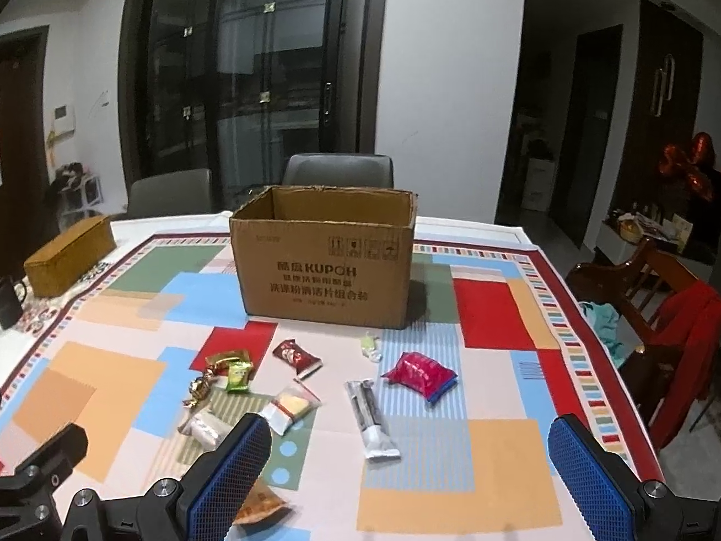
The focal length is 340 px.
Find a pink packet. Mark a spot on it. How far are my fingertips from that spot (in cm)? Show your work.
Where the fingertips would meet: at (412, 408), depth ≈ 12.9 cm
Pink packet: at (420, 372), depth ≈ 35.7 cm
Ahead = object depth − fingertip depth = 35.7 − 12.9 = 22.8 cm
Right of the fingertips ≈ 1.1 cm
Down from the fingertips ≈ 2.5 cm
Total distance = √(ahead² + right² + down²) = √(22.8² + 1.1² + 2.5²) = 23.0 cm
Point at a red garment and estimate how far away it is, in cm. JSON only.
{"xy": [680, 320], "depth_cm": 56.4}
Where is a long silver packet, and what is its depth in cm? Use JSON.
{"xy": [369, 417], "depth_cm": 31.7}
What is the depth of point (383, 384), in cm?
37.9
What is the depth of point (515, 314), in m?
0.515
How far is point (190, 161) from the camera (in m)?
1.547
